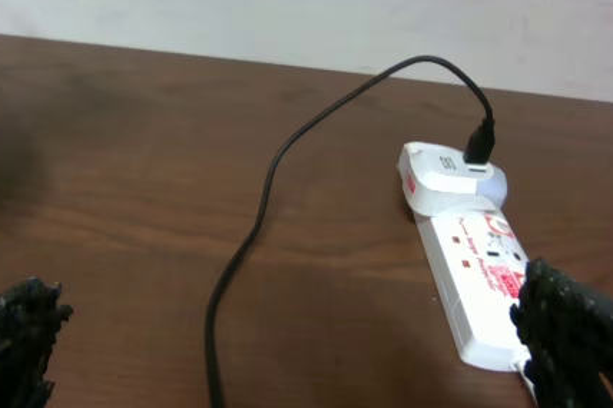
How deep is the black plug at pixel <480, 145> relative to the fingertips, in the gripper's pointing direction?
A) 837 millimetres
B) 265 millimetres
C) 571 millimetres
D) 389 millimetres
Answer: B
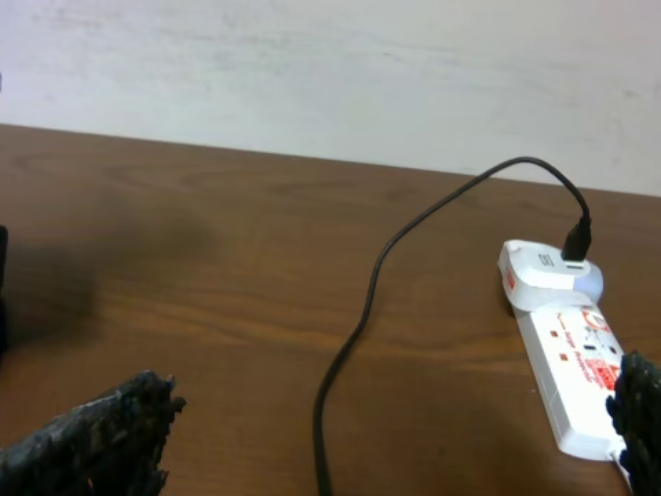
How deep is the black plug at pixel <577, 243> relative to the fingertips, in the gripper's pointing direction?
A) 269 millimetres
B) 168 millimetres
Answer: A
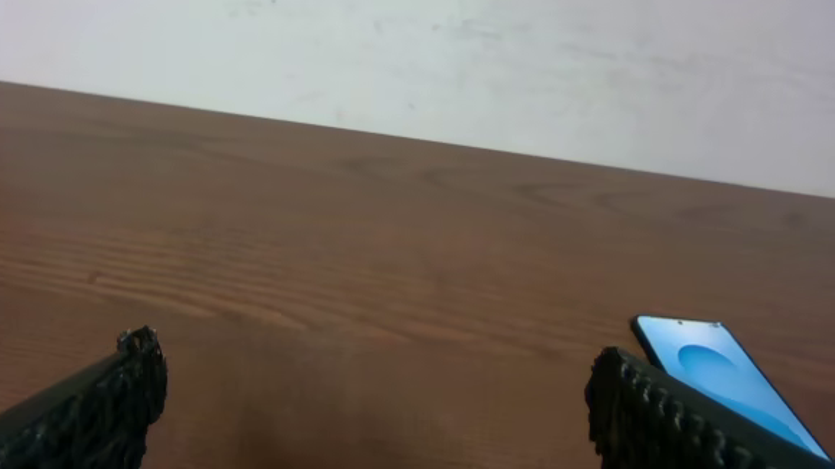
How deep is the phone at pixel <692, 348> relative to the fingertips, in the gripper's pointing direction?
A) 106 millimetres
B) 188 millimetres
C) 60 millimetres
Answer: B
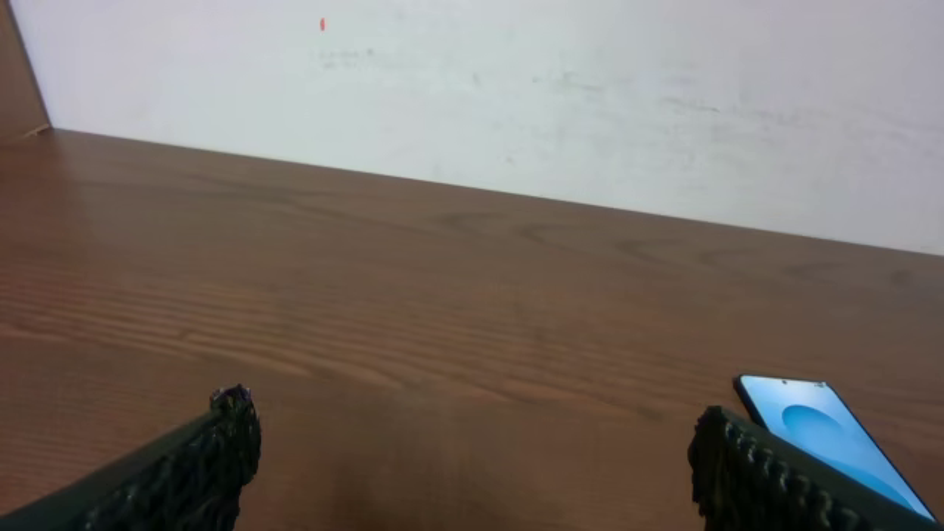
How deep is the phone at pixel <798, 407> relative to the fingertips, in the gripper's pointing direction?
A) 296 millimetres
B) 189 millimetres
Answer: B
